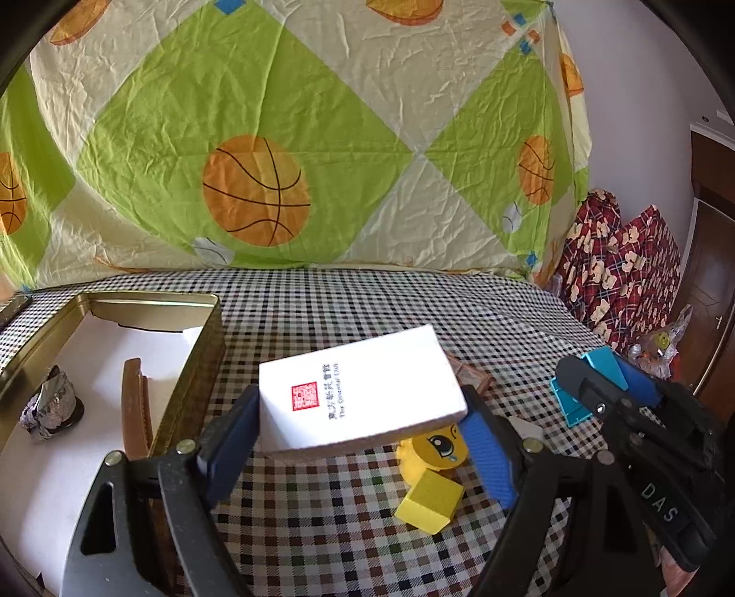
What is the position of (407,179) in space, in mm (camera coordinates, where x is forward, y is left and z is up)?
(398, -74, 210)

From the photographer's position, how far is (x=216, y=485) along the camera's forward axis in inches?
2.42

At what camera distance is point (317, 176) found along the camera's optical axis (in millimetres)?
355

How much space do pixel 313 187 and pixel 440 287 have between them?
0.845ft

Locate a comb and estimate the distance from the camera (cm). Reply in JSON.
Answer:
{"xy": [136, 404], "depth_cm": 13.6}

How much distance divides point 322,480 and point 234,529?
65 mm

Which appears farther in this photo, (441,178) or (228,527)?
(441,178)

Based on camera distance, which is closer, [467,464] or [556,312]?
[467,464]

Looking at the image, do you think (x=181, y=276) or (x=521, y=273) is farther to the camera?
(x=521, y=273)

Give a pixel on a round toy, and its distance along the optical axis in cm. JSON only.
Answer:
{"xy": [438, 448], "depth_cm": 15.1}

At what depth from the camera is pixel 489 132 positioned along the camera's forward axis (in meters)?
0.391

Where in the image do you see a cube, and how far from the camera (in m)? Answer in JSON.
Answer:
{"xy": [429, 500], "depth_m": 0.121}

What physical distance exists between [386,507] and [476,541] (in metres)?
0.063

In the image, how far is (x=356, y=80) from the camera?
0.295 metres

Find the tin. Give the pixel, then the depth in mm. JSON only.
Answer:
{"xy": [201, 362], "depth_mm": 180}

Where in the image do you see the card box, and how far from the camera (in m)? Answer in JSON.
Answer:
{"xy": [362, 394], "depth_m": 0.097}

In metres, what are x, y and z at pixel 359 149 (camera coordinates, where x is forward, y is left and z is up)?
(0.353, 0.000, 0.235)

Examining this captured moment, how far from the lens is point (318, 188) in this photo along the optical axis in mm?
363

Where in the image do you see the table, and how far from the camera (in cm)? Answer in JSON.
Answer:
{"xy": [321, 527], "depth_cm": 12.4}

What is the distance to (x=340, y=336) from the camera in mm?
301

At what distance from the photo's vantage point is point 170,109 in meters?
0.229

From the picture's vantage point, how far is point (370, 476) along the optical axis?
16.1 centimetres

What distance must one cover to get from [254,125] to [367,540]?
1.424ft
